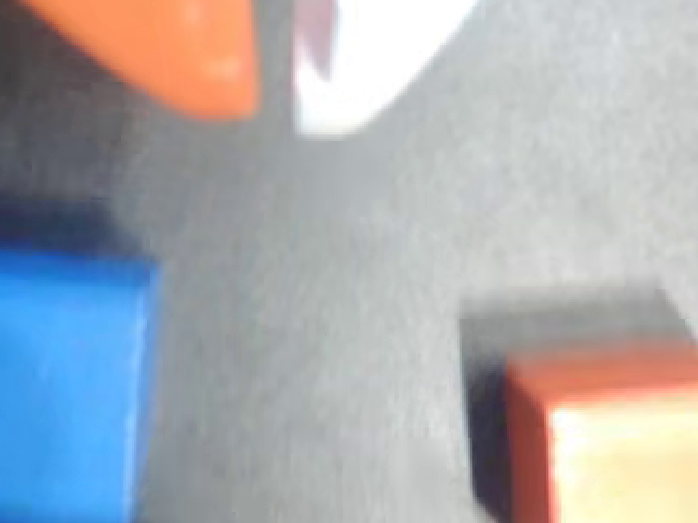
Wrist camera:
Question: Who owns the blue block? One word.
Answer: Unknown

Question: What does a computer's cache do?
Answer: It keeps frequently used data close at hand so it can be accessed faster.

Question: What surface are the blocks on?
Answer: They are on a plain grey surface.

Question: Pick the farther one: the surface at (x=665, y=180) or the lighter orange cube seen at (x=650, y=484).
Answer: the surface at (x=665, y=180)

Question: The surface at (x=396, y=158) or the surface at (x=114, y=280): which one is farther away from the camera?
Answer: the surface at (x=396, y=158)

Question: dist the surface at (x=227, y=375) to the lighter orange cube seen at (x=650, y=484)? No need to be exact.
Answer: 0.06 meters

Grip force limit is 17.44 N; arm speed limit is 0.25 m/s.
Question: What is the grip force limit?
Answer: The grip force limit is 17.44 N.

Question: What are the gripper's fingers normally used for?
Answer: Grasping and holding objects

